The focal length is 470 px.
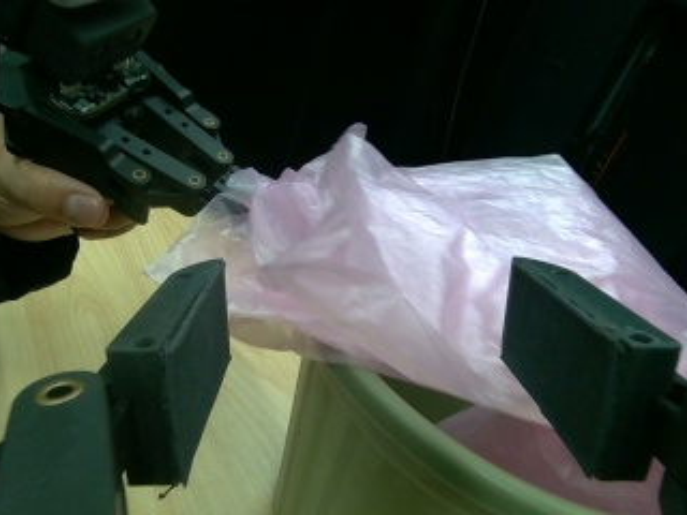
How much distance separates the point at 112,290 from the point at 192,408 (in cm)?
41.4

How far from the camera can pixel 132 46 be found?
208mm

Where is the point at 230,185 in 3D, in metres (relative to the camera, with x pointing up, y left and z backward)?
(0.032, 0.050, -0.205)

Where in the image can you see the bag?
(432, 245)

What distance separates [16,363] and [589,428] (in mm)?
399

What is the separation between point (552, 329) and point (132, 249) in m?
0.492

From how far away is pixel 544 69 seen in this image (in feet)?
5.013

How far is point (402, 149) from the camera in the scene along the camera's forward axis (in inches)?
64.48

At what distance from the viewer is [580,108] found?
150.1 cm

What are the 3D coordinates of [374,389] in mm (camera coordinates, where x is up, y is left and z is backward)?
(-42, -10, -148)

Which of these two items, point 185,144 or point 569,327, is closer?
point 569,327

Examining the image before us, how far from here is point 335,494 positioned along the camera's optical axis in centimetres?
19.6

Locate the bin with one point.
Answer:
[357,451]

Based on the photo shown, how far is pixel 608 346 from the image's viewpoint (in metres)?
0.070

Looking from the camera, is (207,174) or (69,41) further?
(207,174)

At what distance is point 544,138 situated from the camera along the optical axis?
157.8cm

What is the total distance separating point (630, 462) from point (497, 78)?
1691 mm

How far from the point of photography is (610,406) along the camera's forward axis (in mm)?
71

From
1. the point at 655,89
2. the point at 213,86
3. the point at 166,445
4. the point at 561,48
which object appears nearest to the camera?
the point at 166,445
